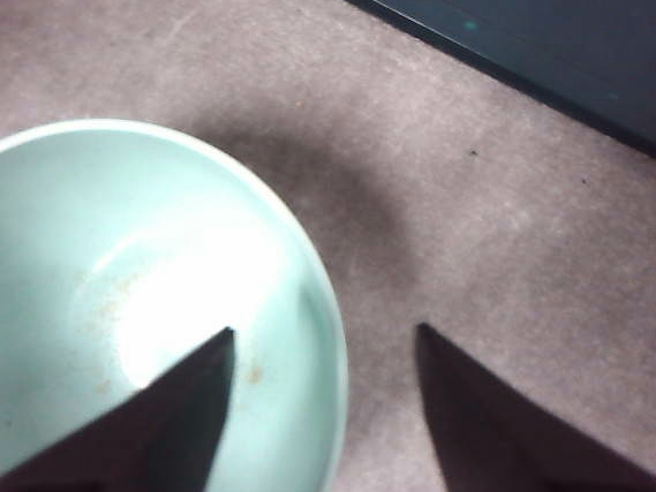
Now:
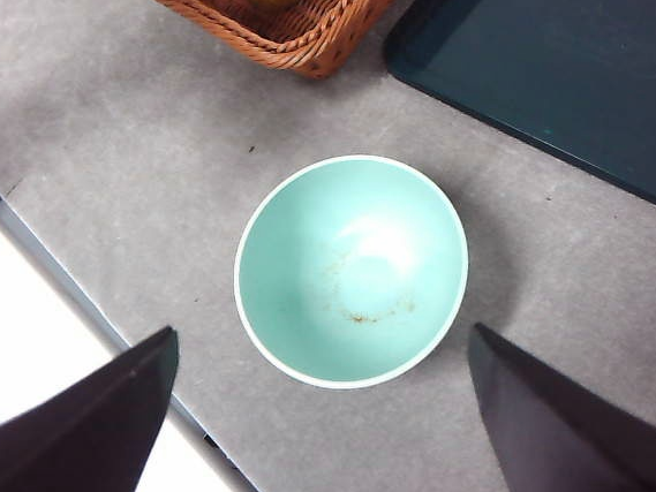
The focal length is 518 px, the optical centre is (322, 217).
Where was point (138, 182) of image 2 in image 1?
out of view
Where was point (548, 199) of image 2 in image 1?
[473, 154]
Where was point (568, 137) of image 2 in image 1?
[506, 35]
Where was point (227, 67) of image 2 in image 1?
out of view
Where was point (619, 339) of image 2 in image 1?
[593, 395]
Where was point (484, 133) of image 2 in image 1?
[360, 28]
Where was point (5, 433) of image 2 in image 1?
on the gripper
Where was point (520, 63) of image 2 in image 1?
out of view
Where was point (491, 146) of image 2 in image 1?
[374, 55]
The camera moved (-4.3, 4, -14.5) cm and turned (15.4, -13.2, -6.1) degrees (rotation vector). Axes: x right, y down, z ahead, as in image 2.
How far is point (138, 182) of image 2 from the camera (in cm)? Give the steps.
In image 1: out of view, so can't triangulate
Estimated depth ~ 39.1 cm
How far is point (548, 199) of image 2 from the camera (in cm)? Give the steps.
In image 1: (473, 154)
Lens distortion: small
Corrected for the turn = (473, 154) rotated by (-15.4, 13.2, 6.1) degrees = (616, 321)
Parallax in y = 321 - 199 = 122 px
Pixels from centre = 321 - 217 = 104 px
Depth = (focal length * move down - pixels from centre * move ahead) / parallax = (518 * 4 - 104 * (-14.5)) / 122 = (2072 - (-1508)) / 122 = 3580 / 122 = 29.3 cm
